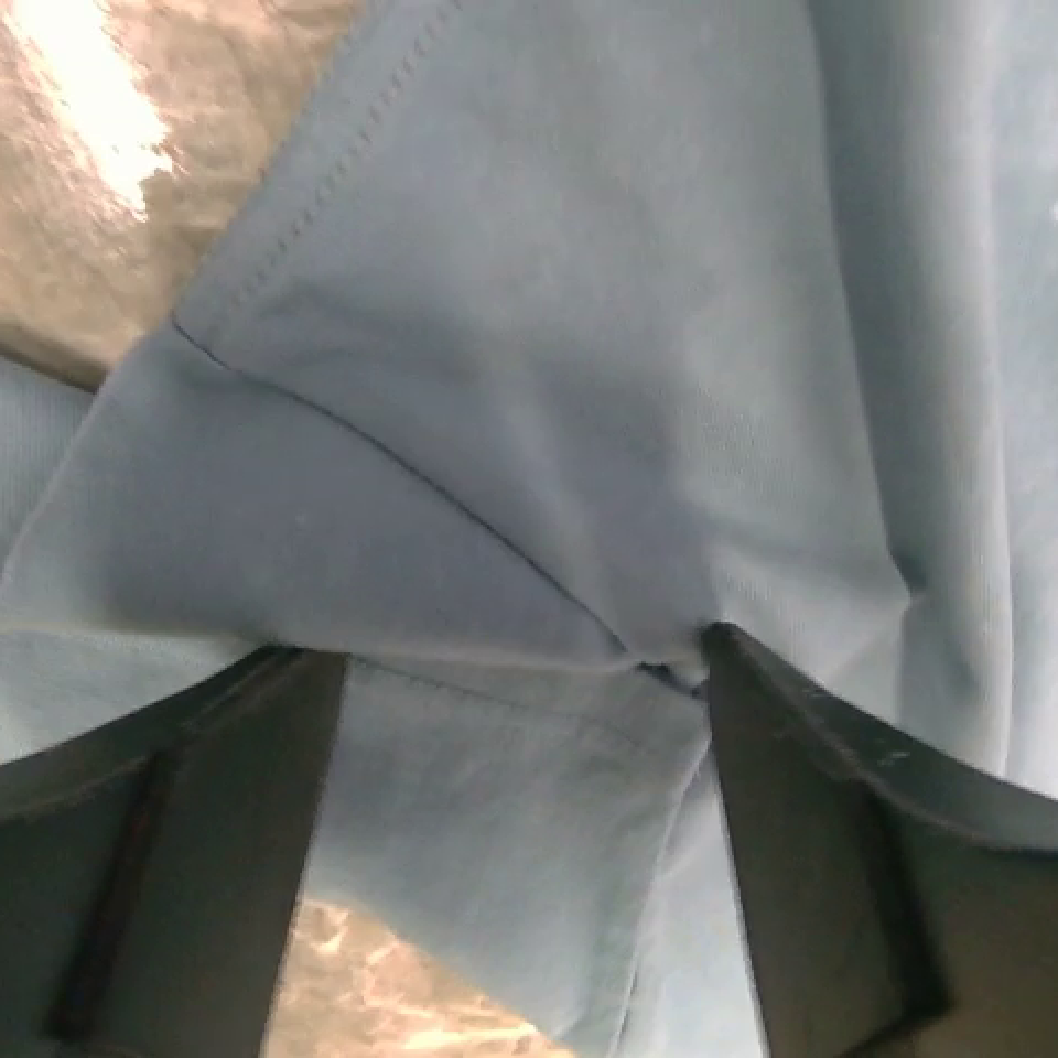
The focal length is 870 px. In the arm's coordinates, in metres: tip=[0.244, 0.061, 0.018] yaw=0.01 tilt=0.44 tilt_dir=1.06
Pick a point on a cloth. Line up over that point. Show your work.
Cloth: at (821, 325)
Where the gripper would land: (521, 635)
Gap right in the image: about 0.050 m
Gap up in the image: about 0.049 m
Image right, in the arm's axes = (cos(yaw), sin(yaw)) = (cos(0.01), sin(0.01)) = (1.000, 0.010)
Image up, in the arm's axes = (-sin(yaw), cos(yaw)) = (-0.010, 1.000)
Move = gap right * image right + gap up * image up = 0.050 * (1.000, 0.010) + 0.049 * (-0.010, 1.000) = (0.050, 0.050) m
Target = tip + move = (0.244, 0.061) + (0.050, 0.050) = (0.294, 0.111) m
Length of the move = sqrt(0.050^2 + 0.050^2) = 0.071 m
Lined up before moving (within 0.02 m)? 0.071 >= 0.02, so no
